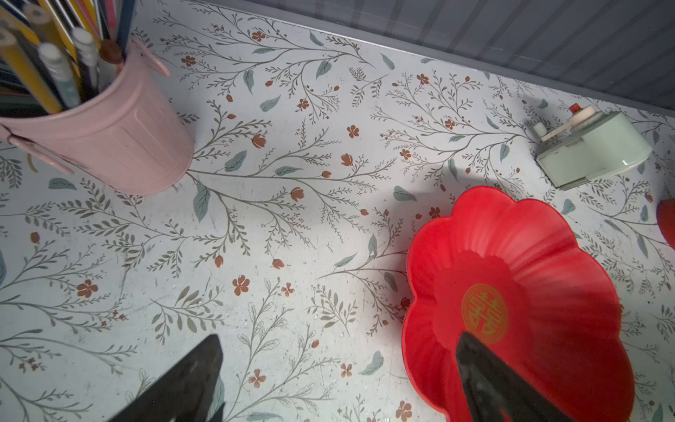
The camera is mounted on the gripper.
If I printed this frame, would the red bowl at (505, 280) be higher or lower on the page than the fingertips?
higher
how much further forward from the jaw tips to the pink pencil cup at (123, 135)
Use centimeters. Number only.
11.4
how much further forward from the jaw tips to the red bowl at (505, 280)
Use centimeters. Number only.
15.9
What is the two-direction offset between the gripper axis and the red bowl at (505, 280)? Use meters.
0.207 right and 0.113 down
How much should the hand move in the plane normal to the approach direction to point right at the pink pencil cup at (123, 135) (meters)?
0.151 left and 0.057 up
